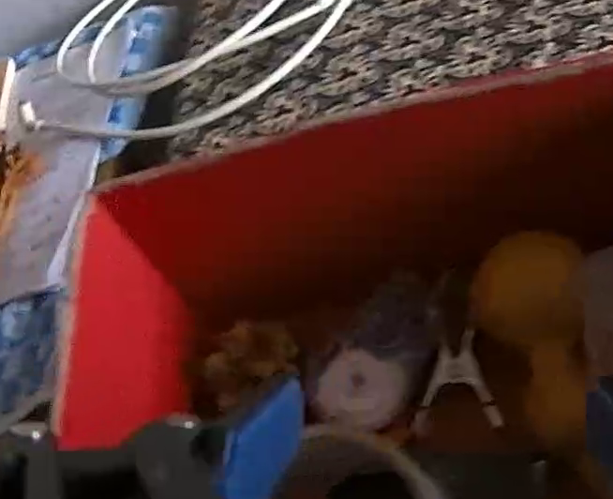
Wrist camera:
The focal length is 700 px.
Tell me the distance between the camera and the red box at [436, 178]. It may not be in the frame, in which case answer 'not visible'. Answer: It's 28.1 centimeters away.
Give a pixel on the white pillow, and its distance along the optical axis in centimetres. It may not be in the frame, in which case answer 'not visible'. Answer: not visible
